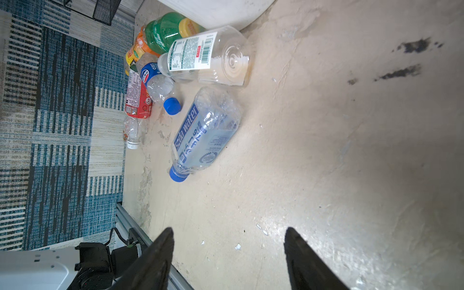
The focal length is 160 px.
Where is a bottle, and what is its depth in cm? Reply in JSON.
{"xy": [210, 125], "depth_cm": 19.1}
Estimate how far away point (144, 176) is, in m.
0.47
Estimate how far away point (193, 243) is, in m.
0.29
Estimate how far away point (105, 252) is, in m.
0.39
